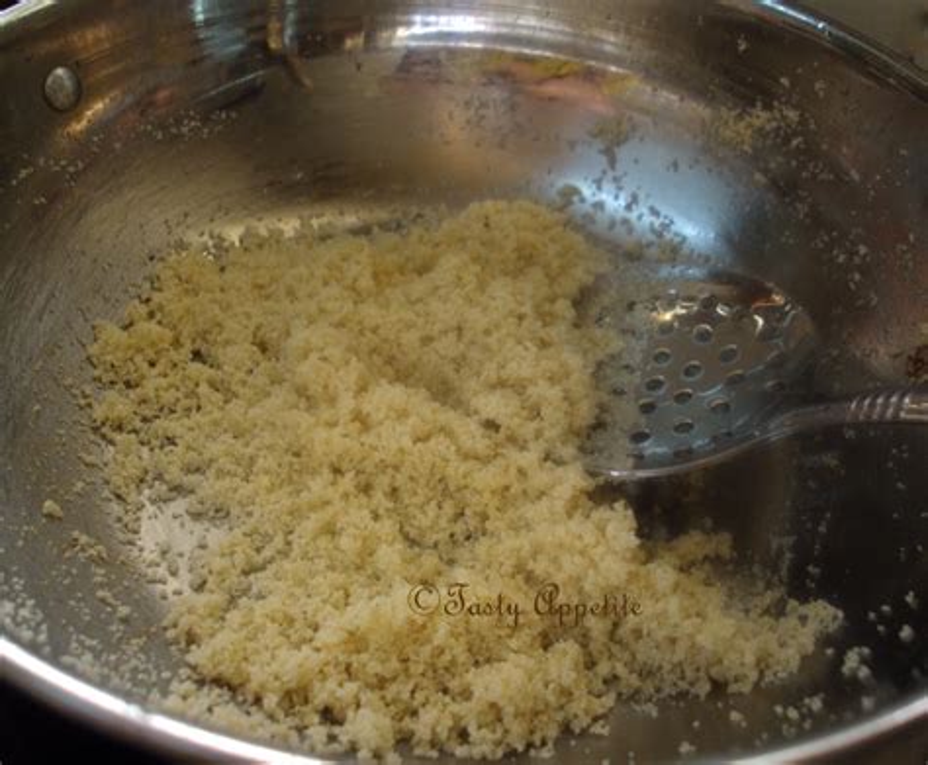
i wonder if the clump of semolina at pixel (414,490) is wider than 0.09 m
yes
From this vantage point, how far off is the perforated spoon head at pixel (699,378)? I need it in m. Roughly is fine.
0.46
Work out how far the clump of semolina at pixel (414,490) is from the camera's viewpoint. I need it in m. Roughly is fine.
0.43
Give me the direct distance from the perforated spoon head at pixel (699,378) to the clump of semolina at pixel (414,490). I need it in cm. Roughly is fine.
9
